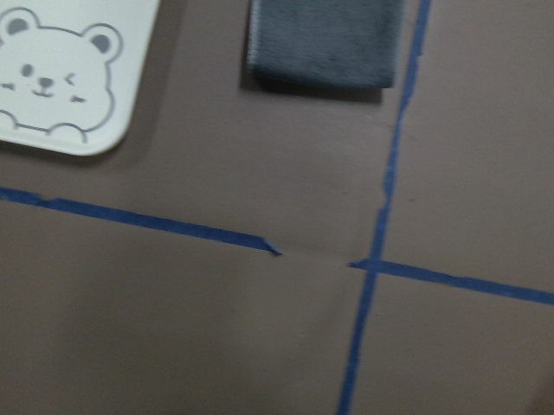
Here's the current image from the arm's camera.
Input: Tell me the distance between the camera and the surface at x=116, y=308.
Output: 31.0 centimetres.
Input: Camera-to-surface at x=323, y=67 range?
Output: 31.4 centimetres.
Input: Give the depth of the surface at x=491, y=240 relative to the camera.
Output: 32.8 centimetres.
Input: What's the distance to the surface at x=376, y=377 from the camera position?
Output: 31.5 centimetres.
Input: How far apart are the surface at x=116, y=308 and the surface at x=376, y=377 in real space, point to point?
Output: 21.1 centimetres.
